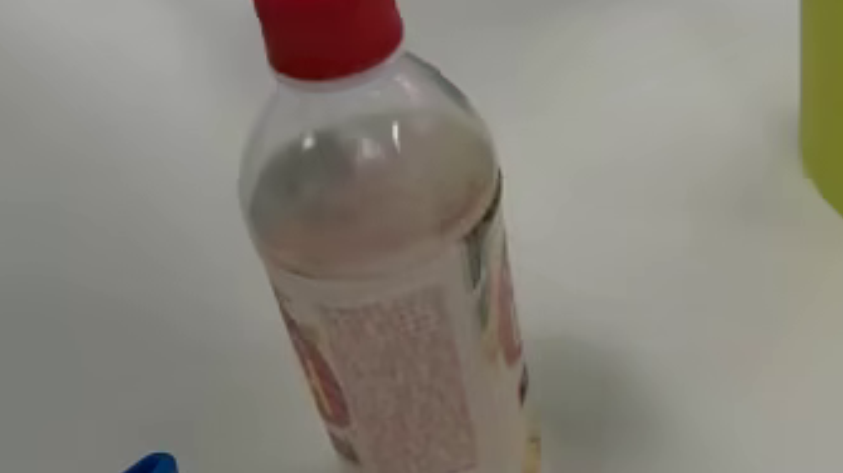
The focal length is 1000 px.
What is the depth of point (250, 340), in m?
0.412
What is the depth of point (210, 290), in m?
0.435
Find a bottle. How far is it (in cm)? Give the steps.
Position in the image: (373, 210)
Opposite edges: (262, 259), (502, 226)
Size in the image = sqrt((502 - 262)**2 + (259 - 226)**2) = 242 px
True size ~ 6.1 cm
Depth = focal length * true size / size in the image = 1000 * 6.1 / 242 = 25.2 cm
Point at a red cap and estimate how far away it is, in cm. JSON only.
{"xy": [315, 8], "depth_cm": 20.9}
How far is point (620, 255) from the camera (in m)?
0.436
